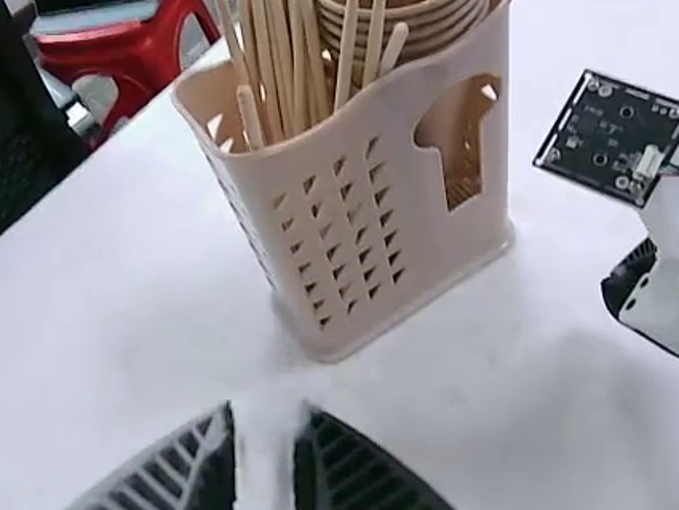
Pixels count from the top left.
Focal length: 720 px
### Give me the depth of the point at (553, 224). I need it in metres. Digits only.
0.431

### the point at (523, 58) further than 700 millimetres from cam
No

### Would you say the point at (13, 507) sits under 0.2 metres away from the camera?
No

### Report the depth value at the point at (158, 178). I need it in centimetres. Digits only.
54.0

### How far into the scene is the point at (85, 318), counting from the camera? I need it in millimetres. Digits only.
466

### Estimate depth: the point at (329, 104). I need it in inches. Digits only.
13.1

